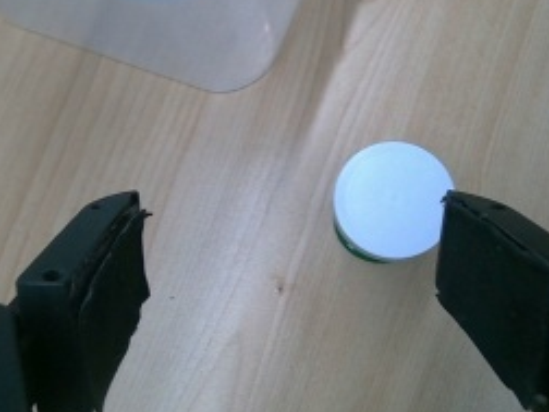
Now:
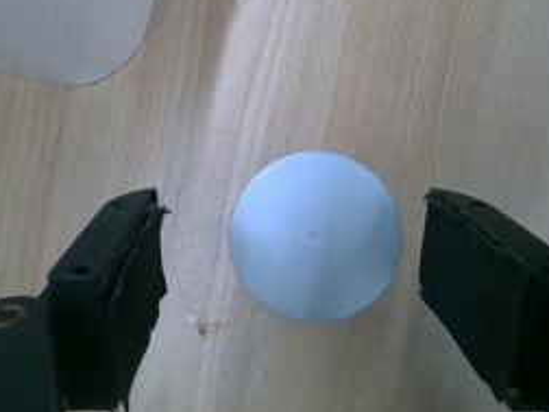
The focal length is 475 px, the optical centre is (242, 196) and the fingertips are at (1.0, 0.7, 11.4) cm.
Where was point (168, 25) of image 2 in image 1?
[290, 59]
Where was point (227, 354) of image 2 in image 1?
[297, 310]
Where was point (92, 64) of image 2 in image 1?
[229, 79]
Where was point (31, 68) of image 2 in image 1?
[183, 73]
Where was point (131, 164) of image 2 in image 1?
[246, 156]
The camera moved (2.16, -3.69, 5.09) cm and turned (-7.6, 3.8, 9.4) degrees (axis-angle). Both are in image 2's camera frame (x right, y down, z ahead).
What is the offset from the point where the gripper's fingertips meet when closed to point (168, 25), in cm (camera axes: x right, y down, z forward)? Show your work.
In image 1: (290, 59)
Lens distortion: small
With the camera's turn undone = (290, 59) rotated by (7.6, -3.8, -9.4) degrees = (231, -15)
Parallax in x = 231 − 168 = 63 px
Pixels from centre = 231 − 242 = -11 px
Depth = (focal length × move right − pixels from centre × move ahead) / parallax = (475 × 2.16 − (-11) × 5.09) / 63 = (1026 − (-55.99)) / 63 = 1081.99 / 63 = 17.2 cm
Right of the camera = (x − centre x) × depth / focal length = (168 − 242) × 17.2 / 475 = -2.7 cm
Down from the camera = (y − centre y) × depth / focal length = (25 − 196) × 17.2 / 475 = -6.2 cm
Offset = (right, down, depth) − fingertips = (-2.7, -6.2, 17.2) − (1.0, 0.7, 11.4) = (-3.7, -6.9, 5.8) cm
Would closing now pinch that exact spot? no
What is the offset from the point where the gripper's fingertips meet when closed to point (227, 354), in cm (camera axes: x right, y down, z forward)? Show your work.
In image 1: (297, 310)
Lens distortion: small
With the camera's turn undone = (297, 310) rotated by (7.6, -3.8, -9.4) degrees = (277, 237)
Parallax in y = 237 − 354 = -117 px
Pixels from centre = 237 − 196 = 41 px
Depth = (focal length × move down − pixels from centre × move ahead) / parallax = (475 × (-3.69) − 41 × 5.09) / (-117) = (-1752.75 − 208.69) / (-117) = -1961.44 / (-117) = 16.8 cm
Right of the camera = (x − centre x) × depth / focal length = (227 − 242) × 16.8 / 475 = -0.5 cm
Down from the camera = (y − centre y) × depth / focal length = (354 − 196) × 16.8 / 475 = 5.6 cm
Offset = (right, down, depth) − fingertips = (-0.5, 5.6, 16.8) − (1.0, 0.7, 11.4) = (-1.5, 4.9, 5.4) cm
Would closing now pinch that exact spot? no
